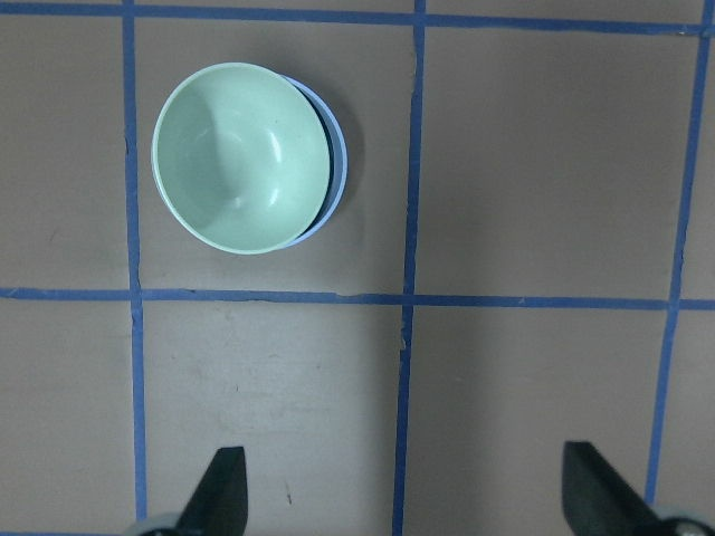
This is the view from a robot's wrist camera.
Does the green bowl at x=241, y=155 lie left or right of the jaws? Use a full sentence. Relative to my fingers, the green bowl is on my left.
Still short of the green bowl after the jaws advance 10 centimetres straight ahead? (Y/N) Y
